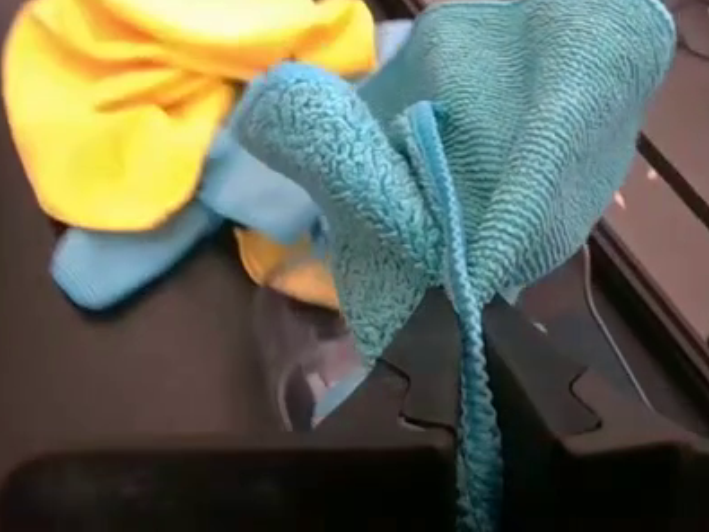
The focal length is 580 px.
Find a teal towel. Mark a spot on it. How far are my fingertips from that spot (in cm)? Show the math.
Where the fingertips would meet: pixel (471, 311), depth ≈ 10.9 cm
Teal towel: pixel (456, 162), depth ≈ 12.1 cm
Ahead = object depth - fingertip depth = 12.1 - 10.9 = 1.2 cm
Right of the fingertips ≈ -0.2 cm
Down from the fingertips ≈ -2.9 cm
Distance = √(ahead² + right² + down²) = √(1.2² + (-0.2)² + (-2.9)²) = 3.1 cm
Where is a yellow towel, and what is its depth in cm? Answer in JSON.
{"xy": [133, 53], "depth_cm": 37.3}
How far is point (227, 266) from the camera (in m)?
0.35
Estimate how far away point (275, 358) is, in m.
0.33
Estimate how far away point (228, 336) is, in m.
0.33
